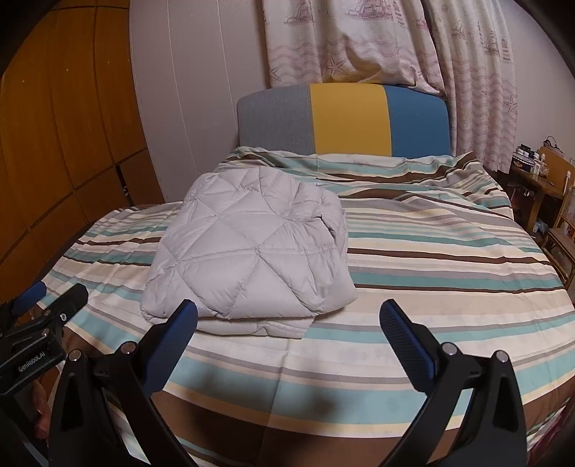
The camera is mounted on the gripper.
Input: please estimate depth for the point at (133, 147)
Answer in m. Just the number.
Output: 1.259
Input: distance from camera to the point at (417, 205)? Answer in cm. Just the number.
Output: 44.7
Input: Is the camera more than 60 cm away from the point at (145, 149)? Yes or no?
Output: yes
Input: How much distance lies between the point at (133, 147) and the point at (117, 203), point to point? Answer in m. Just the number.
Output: 0.449
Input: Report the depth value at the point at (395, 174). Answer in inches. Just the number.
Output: 34.9
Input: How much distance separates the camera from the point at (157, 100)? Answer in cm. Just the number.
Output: 118.2
